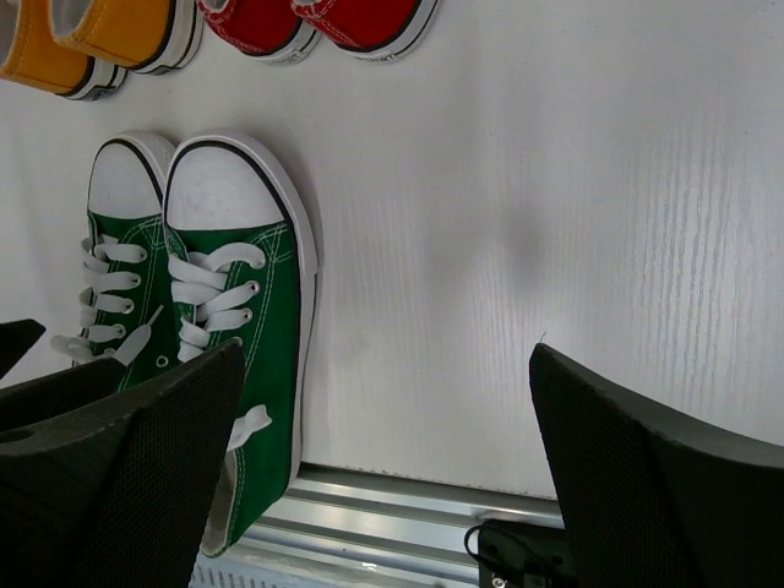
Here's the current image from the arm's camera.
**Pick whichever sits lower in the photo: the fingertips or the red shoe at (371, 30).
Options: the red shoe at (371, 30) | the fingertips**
the fingertips

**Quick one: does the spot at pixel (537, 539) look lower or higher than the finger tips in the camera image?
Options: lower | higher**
lower

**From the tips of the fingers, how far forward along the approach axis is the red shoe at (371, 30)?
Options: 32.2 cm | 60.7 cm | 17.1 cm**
17.1 cm

